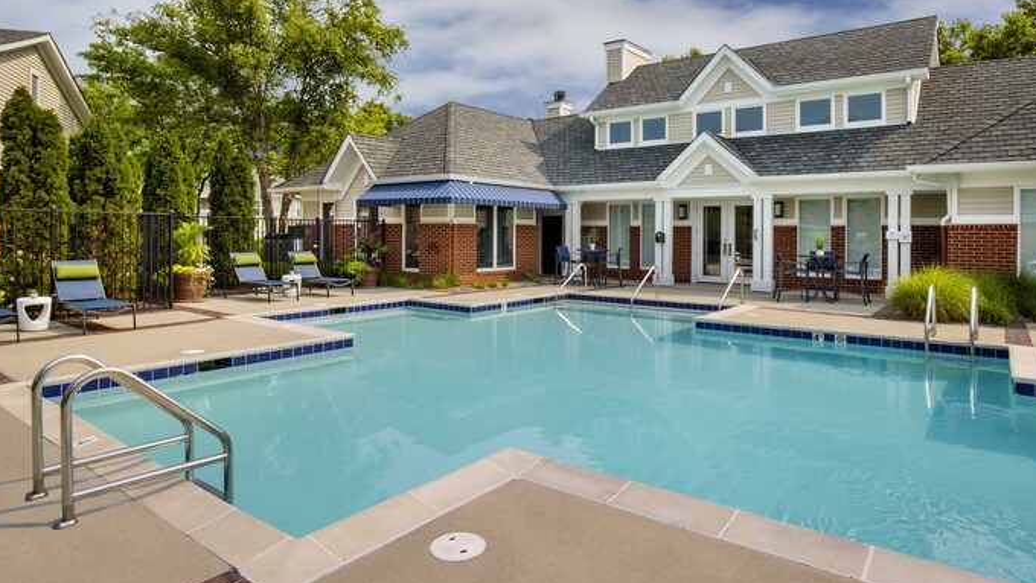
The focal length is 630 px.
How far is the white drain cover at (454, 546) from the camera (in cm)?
385.0
